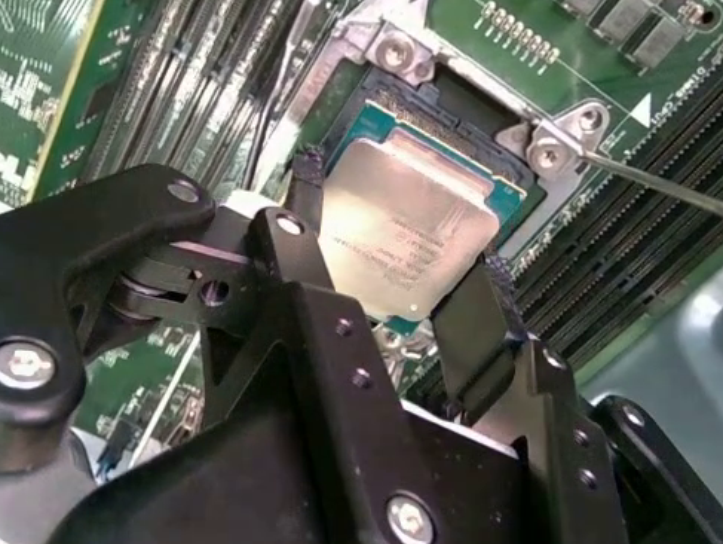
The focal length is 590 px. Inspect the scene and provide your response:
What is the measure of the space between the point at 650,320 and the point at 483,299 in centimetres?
7.1

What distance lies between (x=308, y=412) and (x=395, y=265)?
8.0cm

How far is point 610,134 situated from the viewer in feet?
0.50

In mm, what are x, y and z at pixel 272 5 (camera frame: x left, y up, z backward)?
(21, 62, -136)

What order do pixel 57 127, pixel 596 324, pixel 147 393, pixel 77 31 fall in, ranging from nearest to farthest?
pixel 57 127
pixel 77 31
pixel 596 324
pixel 147 393

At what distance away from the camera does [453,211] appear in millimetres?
142

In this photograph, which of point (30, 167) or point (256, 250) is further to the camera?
point (30, 167)

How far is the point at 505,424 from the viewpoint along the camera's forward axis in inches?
4.23

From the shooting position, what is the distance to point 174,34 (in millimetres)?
138

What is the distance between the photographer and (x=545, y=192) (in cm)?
15.9

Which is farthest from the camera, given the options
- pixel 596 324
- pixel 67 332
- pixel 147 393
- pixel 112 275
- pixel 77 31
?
pixel 147 393

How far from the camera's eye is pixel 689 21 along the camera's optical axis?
0.14 m

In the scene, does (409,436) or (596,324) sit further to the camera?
(596,324)

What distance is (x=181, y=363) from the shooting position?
19.8cm

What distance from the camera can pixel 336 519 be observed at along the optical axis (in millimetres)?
62

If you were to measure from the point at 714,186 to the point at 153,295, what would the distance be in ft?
0.46

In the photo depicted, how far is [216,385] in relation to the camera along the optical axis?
0.332 feet

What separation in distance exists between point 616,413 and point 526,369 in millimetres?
19

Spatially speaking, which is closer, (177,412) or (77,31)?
(77,31)

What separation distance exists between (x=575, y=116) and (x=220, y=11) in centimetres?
9.0

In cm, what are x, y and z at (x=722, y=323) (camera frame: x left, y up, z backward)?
(-10.3, -1.5, -16.9)

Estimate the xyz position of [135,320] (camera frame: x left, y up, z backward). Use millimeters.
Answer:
(38, -8, -99)

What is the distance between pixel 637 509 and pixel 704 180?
0.309ft
